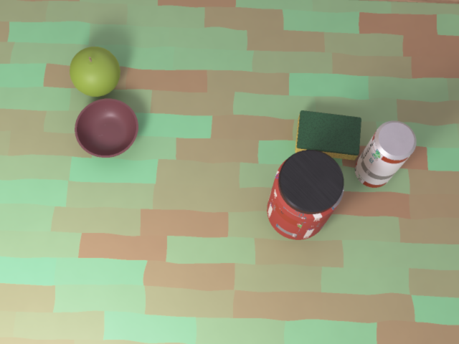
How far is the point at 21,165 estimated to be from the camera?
96.0 centimetres

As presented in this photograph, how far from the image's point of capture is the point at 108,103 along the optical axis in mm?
968

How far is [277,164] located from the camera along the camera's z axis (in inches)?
38.15

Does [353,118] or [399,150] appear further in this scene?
[353,118]

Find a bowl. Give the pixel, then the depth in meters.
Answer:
(106, 127), 0.976 meters

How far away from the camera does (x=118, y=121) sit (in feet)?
3.21

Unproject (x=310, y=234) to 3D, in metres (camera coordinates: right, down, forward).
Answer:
(0.111, 0.085, 0.909)

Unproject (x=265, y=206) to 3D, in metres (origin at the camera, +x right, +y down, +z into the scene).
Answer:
(0.051, 0.049, 0.949)

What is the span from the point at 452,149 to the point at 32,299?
0.63 metres

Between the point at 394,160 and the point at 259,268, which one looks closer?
the point at 394,160

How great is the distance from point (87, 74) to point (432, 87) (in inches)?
20.09

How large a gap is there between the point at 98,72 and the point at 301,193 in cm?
34.7

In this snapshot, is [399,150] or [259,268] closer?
[399,150]

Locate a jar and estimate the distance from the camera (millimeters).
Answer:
(305, 194), 796 millimeters

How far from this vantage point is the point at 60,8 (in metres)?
1.04

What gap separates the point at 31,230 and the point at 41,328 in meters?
0.14

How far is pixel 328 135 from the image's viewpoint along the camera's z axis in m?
0.95

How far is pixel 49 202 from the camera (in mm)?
945

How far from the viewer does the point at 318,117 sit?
37.89 inches
